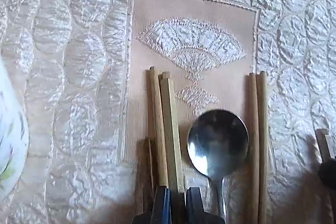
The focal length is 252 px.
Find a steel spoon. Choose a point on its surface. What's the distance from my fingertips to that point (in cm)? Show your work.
Where the fingertips would meet: pixel (175, 201), depth ~ 13.1 cm
Steel spoon: pixel (217, 140), depth ~ 14.7 cm
Ahead = object depth - fingertip depth = 14.7 - 13.1 = 1.6 cm
Right of the fingertips ~ 2.5 cm
Down from the fingertips ~ -3.2 cm
Distance = sqrt(ahead**2 + right**2 + down**2) = sqrt(1.6**2 + 2.5**2 + (-3.2)**2) = 4.4 cm
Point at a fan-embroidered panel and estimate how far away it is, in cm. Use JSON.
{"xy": [193, 40], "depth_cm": 17.5}
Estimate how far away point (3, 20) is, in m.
0.145
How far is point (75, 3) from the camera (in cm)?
15.6
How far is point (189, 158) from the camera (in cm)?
15.1
